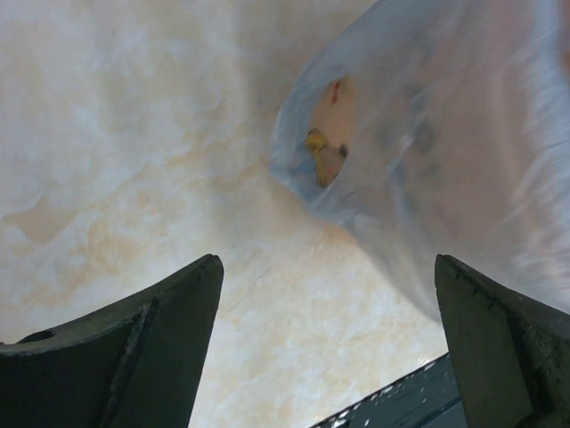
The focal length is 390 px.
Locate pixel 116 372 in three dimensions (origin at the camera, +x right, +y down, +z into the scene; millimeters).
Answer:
(-34, 32, 81)

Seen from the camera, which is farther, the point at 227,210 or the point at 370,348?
the point at 370,348

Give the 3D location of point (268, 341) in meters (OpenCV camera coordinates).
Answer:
(-0.014, 0.115, 0.351)

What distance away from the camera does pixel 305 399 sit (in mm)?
367

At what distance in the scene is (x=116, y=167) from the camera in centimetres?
30.1

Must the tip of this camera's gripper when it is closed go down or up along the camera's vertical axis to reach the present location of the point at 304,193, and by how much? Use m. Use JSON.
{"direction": "up", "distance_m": 0.034}

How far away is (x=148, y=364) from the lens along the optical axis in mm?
94

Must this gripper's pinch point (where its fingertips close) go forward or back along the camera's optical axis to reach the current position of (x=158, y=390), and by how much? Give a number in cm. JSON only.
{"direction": "back", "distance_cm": 4.8}

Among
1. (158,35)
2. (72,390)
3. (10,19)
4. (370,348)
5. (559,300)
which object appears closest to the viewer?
(72,390)

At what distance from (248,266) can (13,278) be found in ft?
0.54

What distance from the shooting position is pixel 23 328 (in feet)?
0.92

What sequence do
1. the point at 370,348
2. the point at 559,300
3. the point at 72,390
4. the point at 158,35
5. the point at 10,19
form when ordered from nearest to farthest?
the point at 72,390, the point at 559,300, the point at 10,19, the point at 158,35, the point at 370,348

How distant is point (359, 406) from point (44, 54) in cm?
40.7

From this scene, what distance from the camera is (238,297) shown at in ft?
1.11

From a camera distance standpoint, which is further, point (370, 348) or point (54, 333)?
point (370, 348)

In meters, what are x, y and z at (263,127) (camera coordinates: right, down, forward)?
(-0.019, -0.077, 0.345)

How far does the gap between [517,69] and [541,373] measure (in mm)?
92

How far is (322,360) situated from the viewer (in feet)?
1.23

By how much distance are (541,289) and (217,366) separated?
0.27 meters

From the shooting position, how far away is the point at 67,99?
28.8cm

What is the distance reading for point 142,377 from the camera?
0.301 ft

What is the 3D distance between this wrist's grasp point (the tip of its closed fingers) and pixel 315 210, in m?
0.12

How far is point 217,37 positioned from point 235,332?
0.822 ft

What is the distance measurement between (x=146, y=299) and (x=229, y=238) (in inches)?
9.16

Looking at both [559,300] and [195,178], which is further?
[195,178]

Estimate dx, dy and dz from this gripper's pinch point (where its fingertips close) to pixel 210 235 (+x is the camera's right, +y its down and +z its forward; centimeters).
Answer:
(-7.7, -0.1, 18.1)

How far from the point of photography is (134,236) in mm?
307
